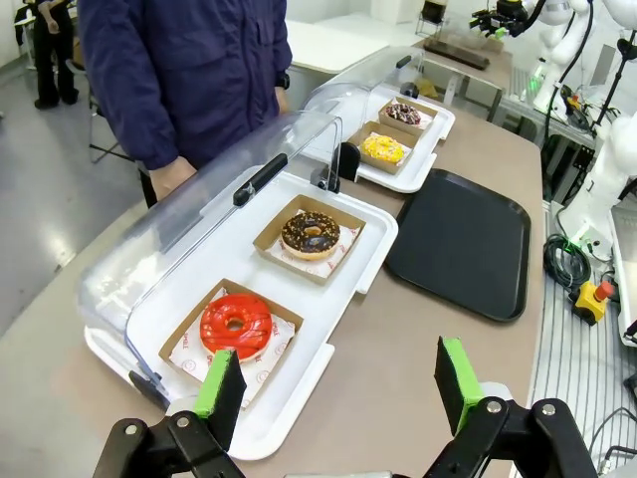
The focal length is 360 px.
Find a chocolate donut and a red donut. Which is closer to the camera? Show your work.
Chocolate donut: at (311, 234), depth: about 56.9 cm
Red donut: at (237, 319), depth: about 45.2 cm
Comparison: 45.2 < 56.9
Closer: red donut
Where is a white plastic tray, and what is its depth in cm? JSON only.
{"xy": [264, 425], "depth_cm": 38.5}
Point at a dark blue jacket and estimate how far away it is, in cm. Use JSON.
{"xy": [182, 70], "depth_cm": 56.3}
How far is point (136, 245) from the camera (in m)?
0.336
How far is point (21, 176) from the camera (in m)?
1.906
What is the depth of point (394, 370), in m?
0.454
